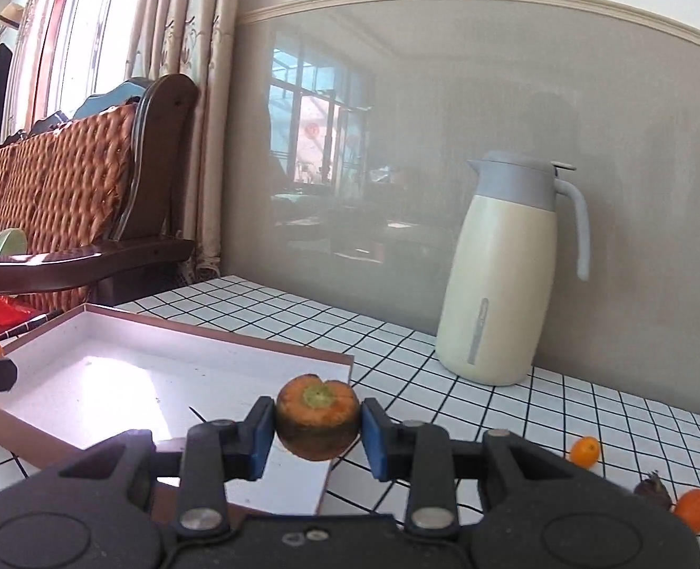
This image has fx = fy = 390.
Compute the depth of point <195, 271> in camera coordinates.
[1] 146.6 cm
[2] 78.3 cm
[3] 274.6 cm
[2] 78.3 cm

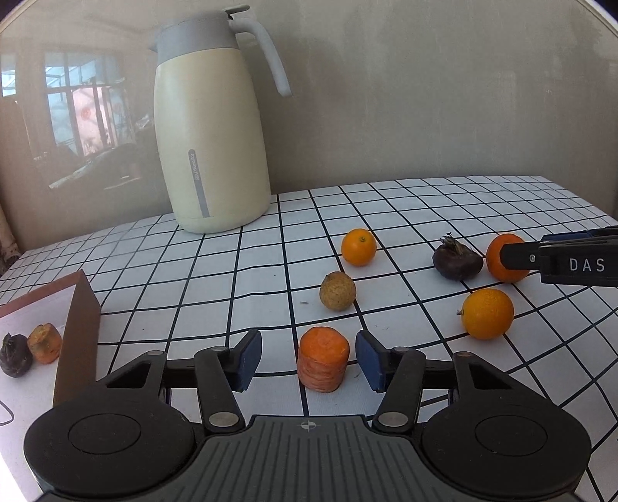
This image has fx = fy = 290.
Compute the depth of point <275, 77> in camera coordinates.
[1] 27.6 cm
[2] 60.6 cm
[1] 27.6 cm

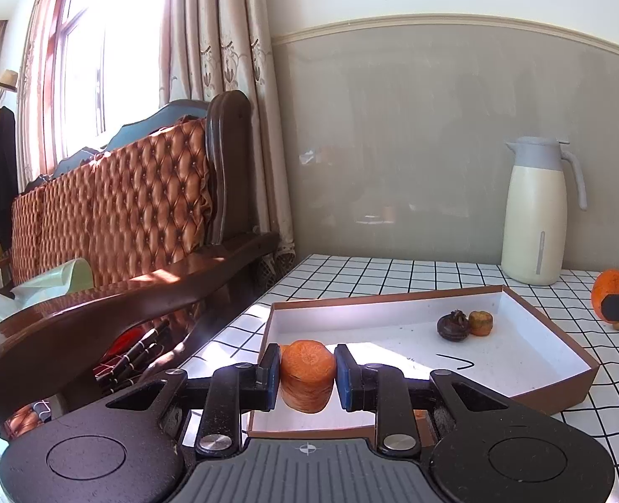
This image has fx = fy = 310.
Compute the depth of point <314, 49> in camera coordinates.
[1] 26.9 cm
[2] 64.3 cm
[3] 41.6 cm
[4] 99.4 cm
[2] 64.3 cm

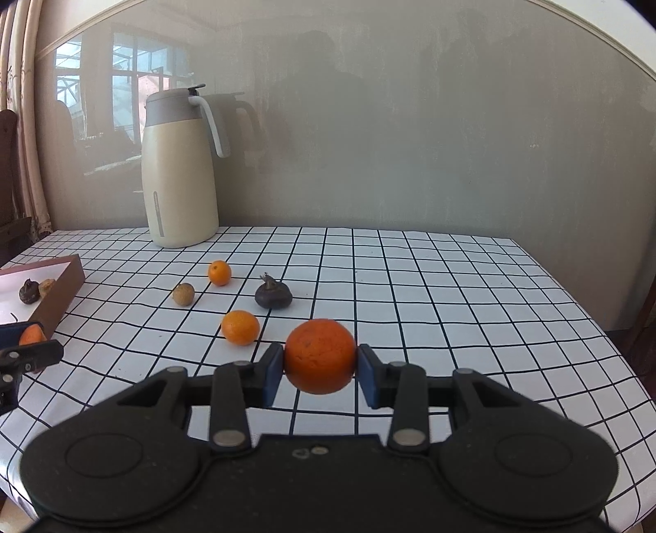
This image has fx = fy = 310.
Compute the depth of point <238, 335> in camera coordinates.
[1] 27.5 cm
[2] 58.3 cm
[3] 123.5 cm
[1] 27.5 cm

